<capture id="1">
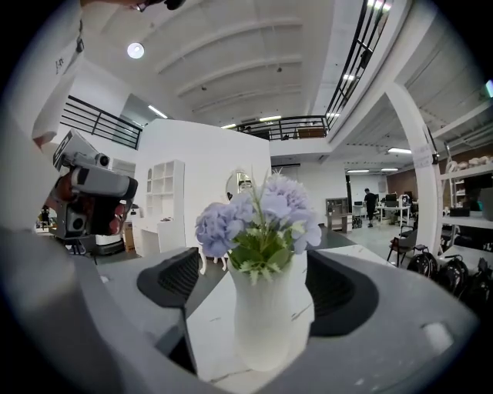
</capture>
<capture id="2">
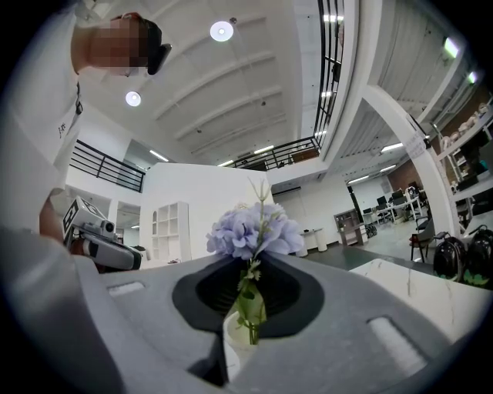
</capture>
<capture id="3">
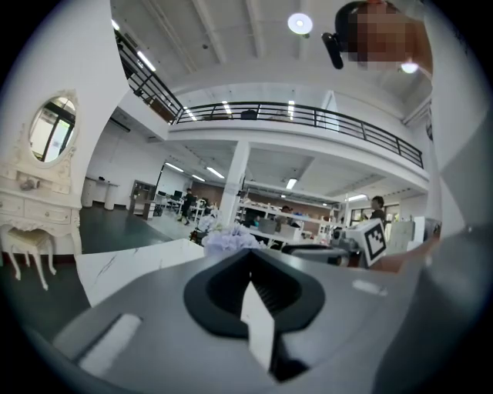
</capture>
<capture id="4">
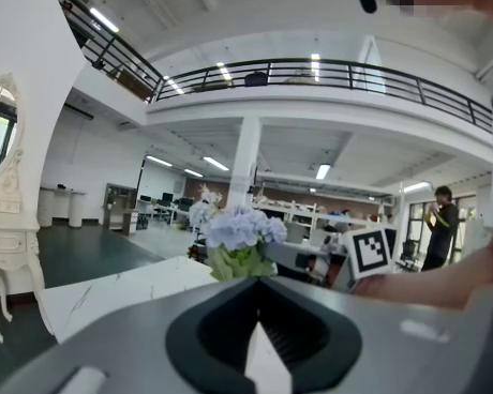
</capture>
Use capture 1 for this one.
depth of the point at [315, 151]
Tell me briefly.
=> Close to 10.0 ft.
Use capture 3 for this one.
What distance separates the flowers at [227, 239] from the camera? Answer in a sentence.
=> That's 0.7 ft.
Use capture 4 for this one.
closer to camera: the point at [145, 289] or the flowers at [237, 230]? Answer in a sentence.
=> The flowers at [237, 230] are the nearer one.
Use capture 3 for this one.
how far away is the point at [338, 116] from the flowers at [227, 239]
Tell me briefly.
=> Roughly 12.7 ft in a straight line.
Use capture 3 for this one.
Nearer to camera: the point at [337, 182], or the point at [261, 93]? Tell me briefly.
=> The point at [337, 182], I think.
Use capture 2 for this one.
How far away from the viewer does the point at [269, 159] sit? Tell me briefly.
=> 12.8 ft from the camera.
